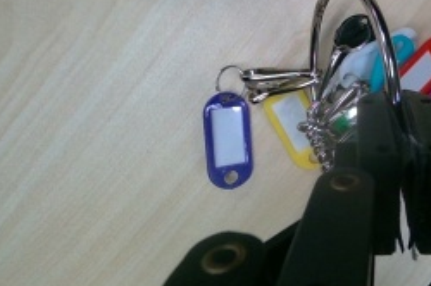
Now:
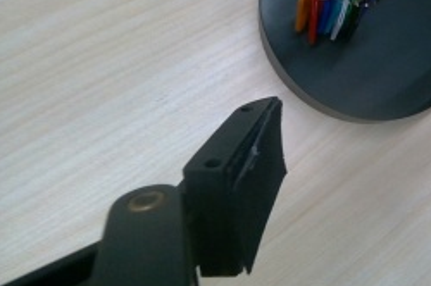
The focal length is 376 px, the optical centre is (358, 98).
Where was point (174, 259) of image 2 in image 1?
on the gripper
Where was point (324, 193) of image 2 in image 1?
[169, 37]
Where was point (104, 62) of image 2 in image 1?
out of view
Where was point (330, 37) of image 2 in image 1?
out of view
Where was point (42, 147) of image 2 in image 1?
out of view
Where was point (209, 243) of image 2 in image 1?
on the gripper
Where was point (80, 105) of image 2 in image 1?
out of view
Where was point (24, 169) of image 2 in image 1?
out of view
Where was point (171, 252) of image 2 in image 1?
on the gripper
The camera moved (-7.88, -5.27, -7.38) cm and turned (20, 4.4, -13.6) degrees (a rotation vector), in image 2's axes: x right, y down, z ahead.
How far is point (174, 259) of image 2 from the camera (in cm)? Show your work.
Match in image 1: it moves with the camera, so can't triangulate
Depth: about 5.3 cm
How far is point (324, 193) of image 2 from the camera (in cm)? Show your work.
Match in image 1: (169, 37)
Lens distortion: small
With the camera's turn undone = (169, 37) rotated by (-20, -4.4, 13.6) degrees = (140, 121)
Parallax in x = 140 - 324 = -184 px
Pixels from centre = 140 - 358 = -218 px
Depth = (focal length * move right - pixels from centre * move ahead) / parallax = (376 * (-7.88) - (-218) * (-7.38)) / (-184) = (-2962.88 - 1608.84) / (-184) = -4571.72 / (-184) = 24.8 cm
